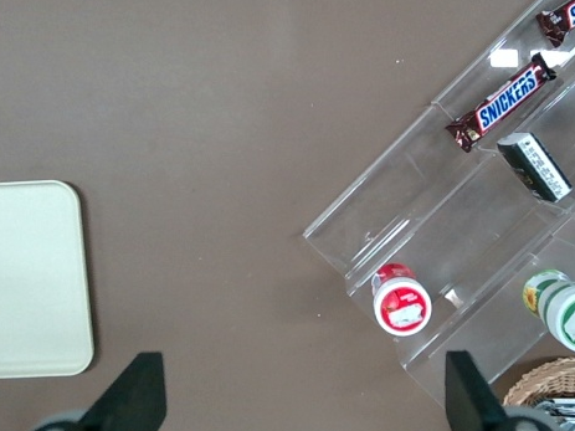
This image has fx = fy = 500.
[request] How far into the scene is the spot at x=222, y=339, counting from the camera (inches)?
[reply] Estimated at 26.1 in.
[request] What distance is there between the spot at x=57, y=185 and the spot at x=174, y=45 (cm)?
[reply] Roughly 22.8 cm.
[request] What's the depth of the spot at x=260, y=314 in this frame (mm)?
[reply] About 651 mm.
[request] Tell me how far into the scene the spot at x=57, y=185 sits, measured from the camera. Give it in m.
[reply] It's 0.650 m away.
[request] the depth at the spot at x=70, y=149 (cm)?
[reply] About 64.5 cm.
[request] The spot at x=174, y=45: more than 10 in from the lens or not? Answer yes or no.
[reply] yes
